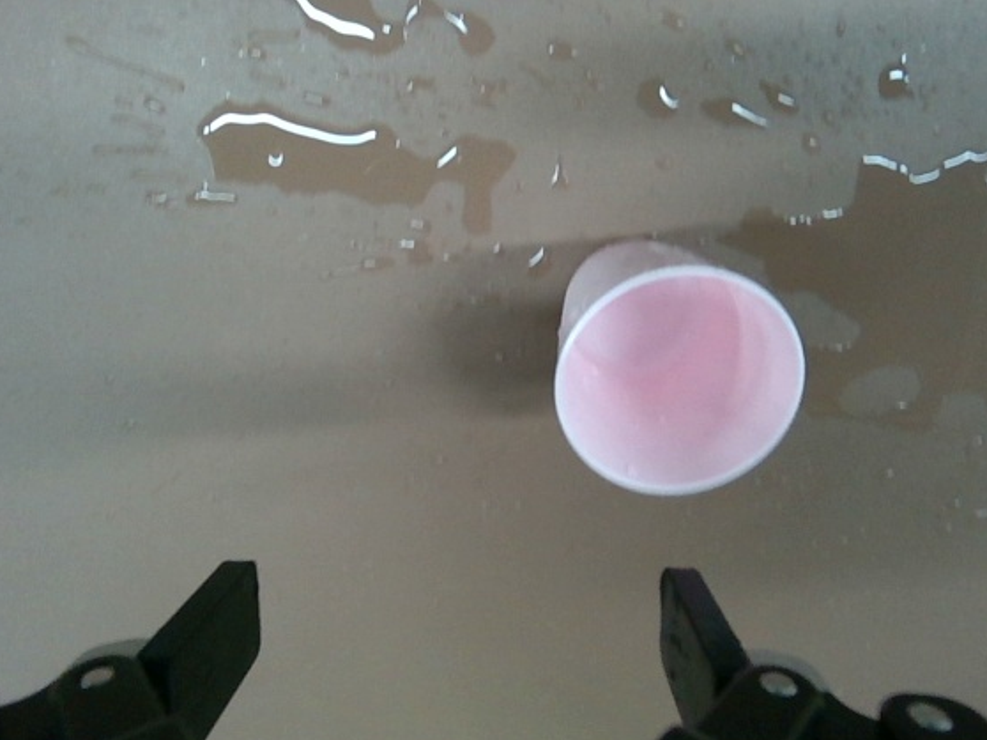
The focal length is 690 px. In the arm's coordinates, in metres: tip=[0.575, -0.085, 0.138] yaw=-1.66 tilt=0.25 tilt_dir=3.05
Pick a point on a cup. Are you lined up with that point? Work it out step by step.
Cup: at (681, 360)
Going straight down, the gripper lands at: (480, 376)
Error right in the image ≈ 0.083 m
Error up in the image ≈ 0.012 m
Image right, in the arm's axes = (cos(yaw), sin(yaw)) = (cos(-1.66), sin(-1.66)) = (-0.089, -0.996)
Image up, in the arm's axes = (-sin(yaw), cos(yaw)) = (0.996, -0.089)
Move = error right × image right + error up × image up = 0.083 × (-0.089, -0.996) + 0.012 × (0.996, -0.089) = (0.005, -0.084) m
New position = tip + move = (0.575, -0.085) + (0.005, -0.084) = (0.580, -0.169) m
Length of the move = √(0.005² + (-0.084)²) = 0.084 m
Lined up (within 0.02 m)? 0.084 ≥ 0.02, so no
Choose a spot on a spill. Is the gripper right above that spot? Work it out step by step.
Spill: at (363, 161)
Going straight down, the gripper lands at: (480, 376)
Error right in the image ≈ -0.044 m
Error up in the image ≈ 0.093 m
Image right, in the arm's axes = (cos(yaw), sin(yaw)) = (cos(-1.66), sin(-1.66)) = (-0.089, -0.996)
Image up, in the arm's axes = (-sin(yaw), cos(yaw)) = (0.996, -0.089)
Move = error right × image right + error up × image up = -0.044 × (-0.089, -0.996) + 0.093 × (0.996, -0.089) = (0.097, 0.036) m
New position = tip + move = (0.575, -0.085) + (0.097, 0.036) = (0.672, -0.049) m
Length of the move = √(0.097² + 0.036²) = 0.103 m
Lined up (within 0.02 m)? 0.103 ≥ 0.02, so no
